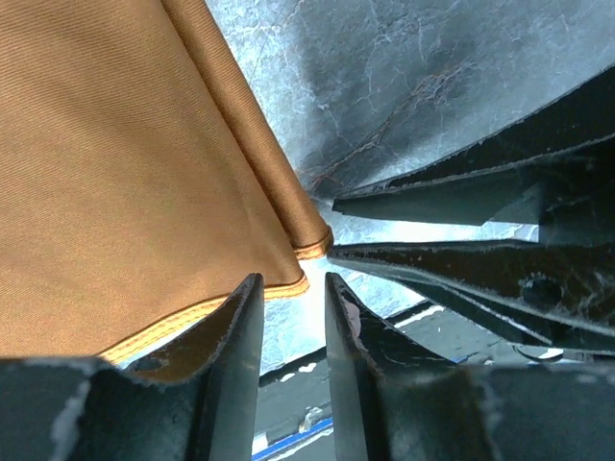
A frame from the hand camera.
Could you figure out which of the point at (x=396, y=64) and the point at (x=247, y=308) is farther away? the point at (x=396, y=64)
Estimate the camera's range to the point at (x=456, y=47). 15.3cm
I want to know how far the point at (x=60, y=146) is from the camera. 11.6cm
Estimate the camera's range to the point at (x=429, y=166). 13.5cm
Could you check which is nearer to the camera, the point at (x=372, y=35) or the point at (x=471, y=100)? the point at (x=372, y=35)
